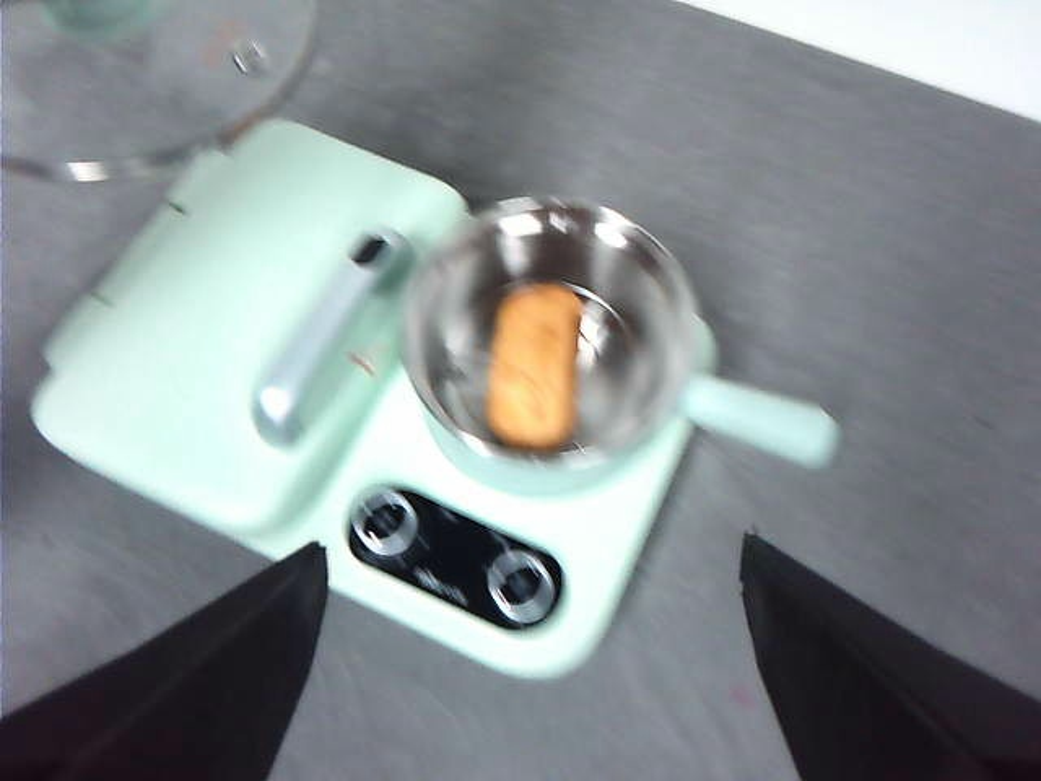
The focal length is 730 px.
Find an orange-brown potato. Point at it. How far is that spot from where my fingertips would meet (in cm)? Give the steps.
Where the fingertips would meet: pixel (539, 564), depth ≈ 12.3 cm
Orange-brown potato: pixel (532, 366), depth ≈ 37.7 cm
Ahead = object depth - fingertip depth = 37.7 - 12.3 = 25.4 cm
Right of the fingertips ≈ -0.1 cm
Down from the fingertips ≈ -4.0 cm
Distance = √(ahead² + right² + down²) = √(25.4² + (-0.1)² + (-4.0)²) = 25.7 cm
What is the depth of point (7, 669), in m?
0.449
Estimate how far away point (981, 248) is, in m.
0.570
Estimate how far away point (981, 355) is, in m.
0.537
